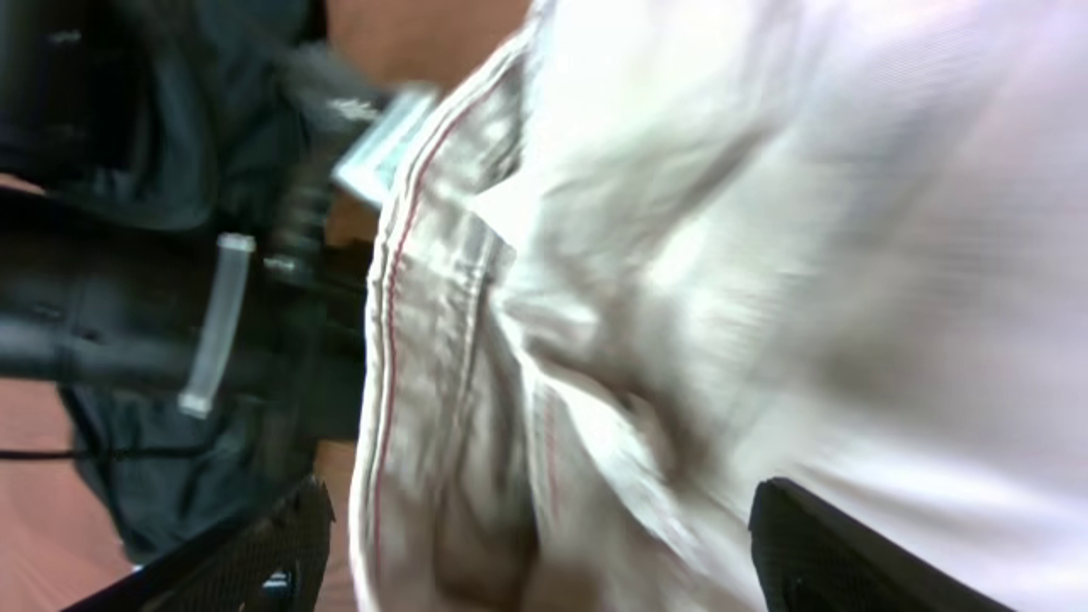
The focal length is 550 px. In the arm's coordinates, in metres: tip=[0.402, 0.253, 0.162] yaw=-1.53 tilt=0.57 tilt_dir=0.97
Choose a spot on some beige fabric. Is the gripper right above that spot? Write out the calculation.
Beige fabric: at (772, 296)
Going straight down, the gripper lands at: (711, 351)
Offset right in the image ≈ 0.023 m
Offset up in the image ≈ 0.025 m
Image right, in the arm's axes = (cos(yaw), sin(yaw)) = (cos(-1.53), sin(-1.53)) = (0.041, -0.999)
Image up, in the arm's axes = (-sin(yaw), cos(yaw)) = (0.999, 0.041)
Move = offset right * image right + offset up * image up = 0.023 * (0.041, -0.999) + 0.025 * (0.999, 0.041) = (0.026, -0.022) m
Target = tip + move = (0.402, 0.253) + (0.026, -0.022) = (0.428, 0.231) m
Distance to move = sqrt(0.026^2 + (-0.022)^2) = 0.034 m
Lined up (within 0.02 m)? 0.034 >= 0.02, so no
